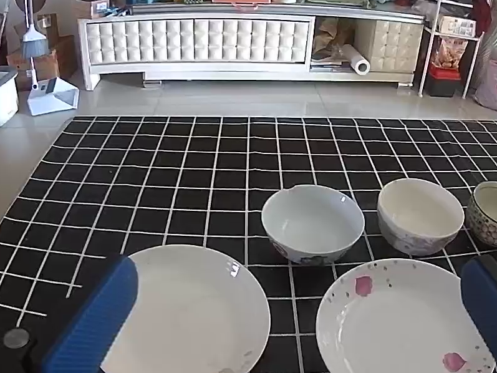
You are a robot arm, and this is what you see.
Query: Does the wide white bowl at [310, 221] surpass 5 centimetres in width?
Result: Yep
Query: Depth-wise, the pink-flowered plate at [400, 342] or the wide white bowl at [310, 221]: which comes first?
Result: The pink-flowered plate
